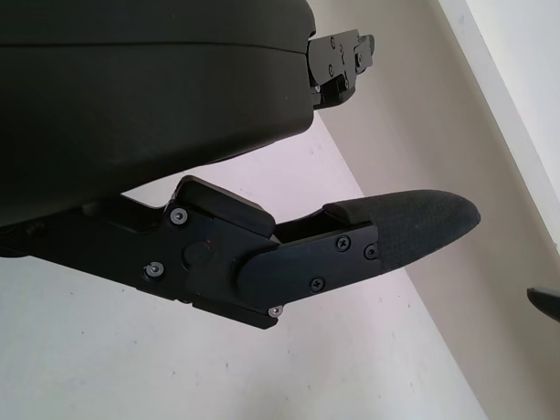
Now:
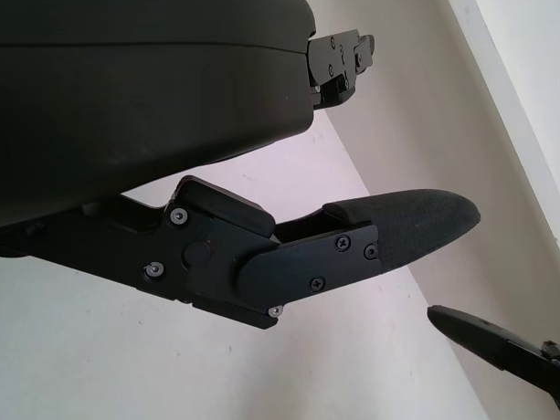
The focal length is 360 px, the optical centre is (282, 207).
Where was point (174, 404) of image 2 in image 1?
out of view
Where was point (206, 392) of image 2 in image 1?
[203, 411]
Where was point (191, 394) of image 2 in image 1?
[187, 414]
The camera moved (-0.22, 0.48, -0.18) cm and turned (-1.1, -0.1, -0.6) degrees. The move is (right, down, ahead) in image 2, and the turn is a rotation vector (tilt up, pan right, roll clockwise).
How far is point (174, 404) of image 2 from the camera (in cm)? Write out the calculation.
Match in image 1: out of view, so can't triangulate
Estimated depth ≈ 19.1 cm
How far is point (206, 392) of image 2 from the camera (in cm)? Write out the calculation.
Match in image 1: (203, 411)
Lens distortion: small
Corrected for the turn = (203, 411) rotated by (1.1, 0.1, 0.6) degrees = (202, 401)
Disparity in y = 401 - 392 = 9 px, too small to triangulate
Estimated depth ≈ 21.2 cm
